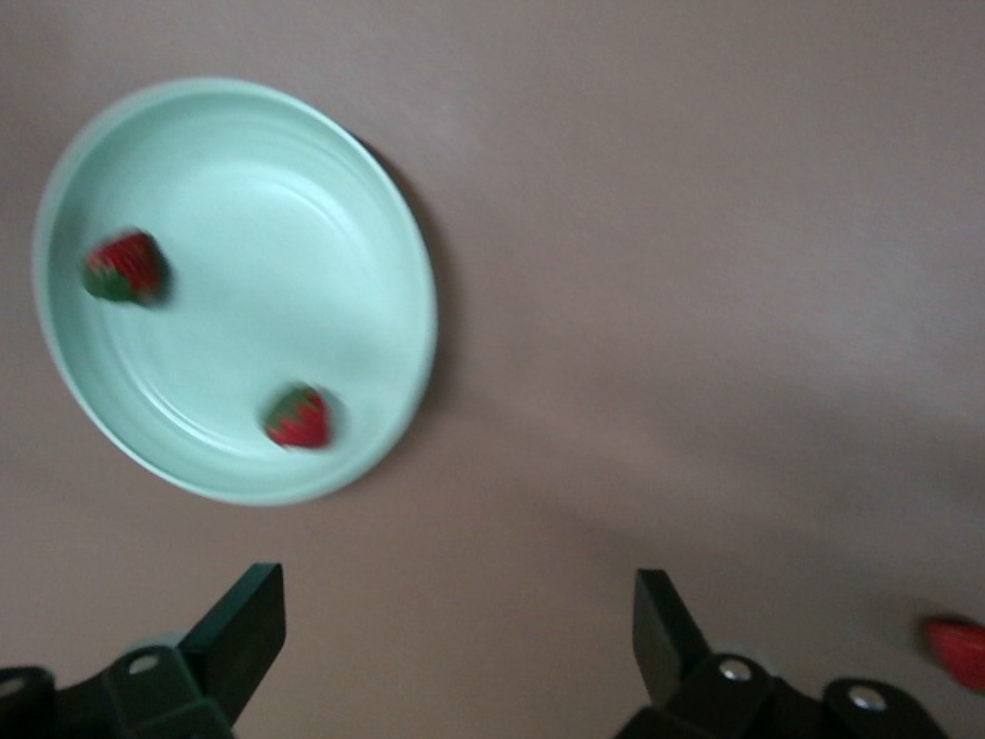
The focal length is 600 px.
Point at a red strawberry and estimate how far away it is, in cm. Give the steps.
Location: (296, 422)
Edges: (267, 416), (328, 416)
Span in pixels = 328 - 267 = 61 px
Actual span ≈ 2.9 cm
Distance from the camera = focal length · actual span / span in pixels = 600 · 2.9 / 61 = 28.5 cm
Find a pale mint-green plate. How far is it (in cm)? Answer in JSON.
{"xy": [293, 247], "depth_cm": 29.5}
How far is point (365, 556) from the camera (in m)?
0.331
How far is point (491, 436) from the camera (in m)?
0.307
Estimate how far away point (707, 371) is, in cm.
28.8
